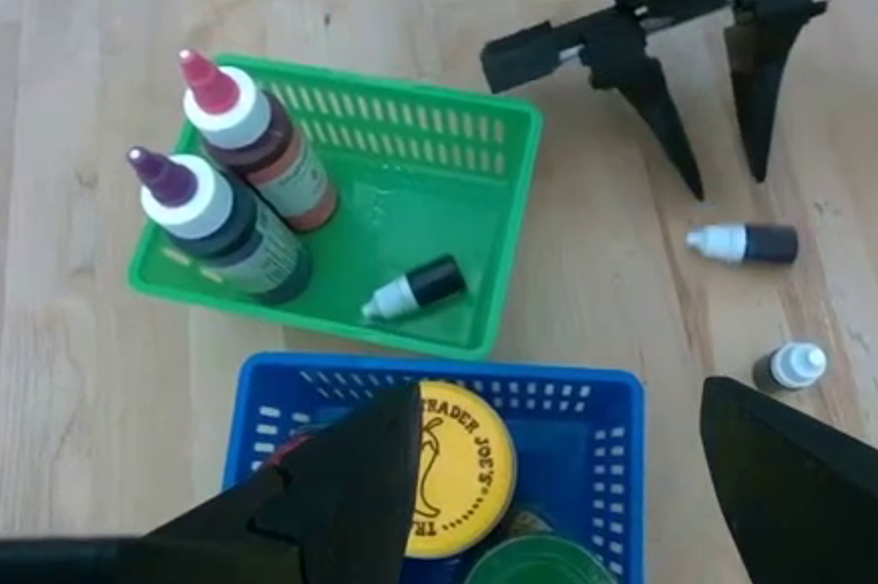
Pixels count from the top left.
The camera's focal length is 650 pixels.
1. How far away from the fingertips is the white cap at (798,364) (m)?
0.180
2. Work out how far left or right the blue basket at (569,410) is from the claw. Report lengths in m. Count left as positive.
-0.019
3. Quick one: in the hand's frame, is the blue basket up or down from the tool line, and how far (m)? Use signs: + is down.
0.085
4. how far to strafe and how far to raise or lower to aim at the yellow-lidded jar
Report lengths in m. Positive means left and down.
[0.020, 0.061]
5. how far away is the blue basket from the camera in this shot
Report lengths in m.
0.271
6. After a 0.042 metres push forward along its pointing axis, is the end effector still shy of the yellow-lidded jar?
Yes
